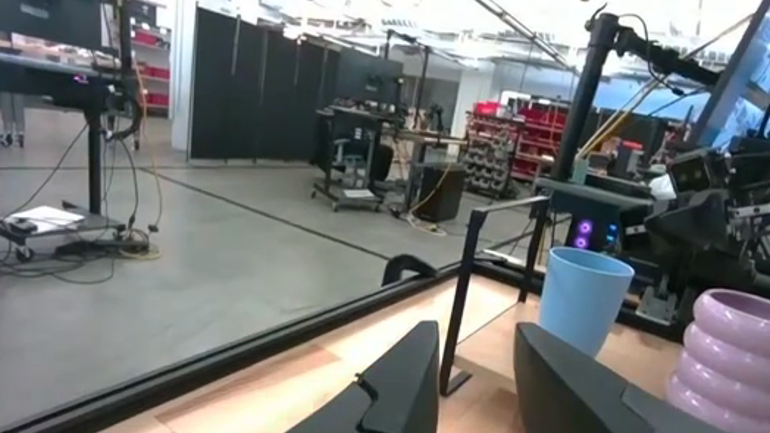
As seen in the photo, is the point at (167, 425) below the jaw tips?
yes
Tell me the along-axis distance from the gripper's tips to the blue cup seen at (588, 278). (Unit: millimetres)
291 millimetres
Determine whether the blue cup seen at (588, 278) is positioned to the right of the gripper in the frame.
yes
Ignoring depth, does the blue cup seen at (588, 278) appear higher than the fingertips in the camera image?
yes
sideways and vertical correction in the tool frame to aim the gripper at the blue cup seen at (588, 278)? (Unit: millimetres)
right by 124 millimetres; down by 103 millimetres
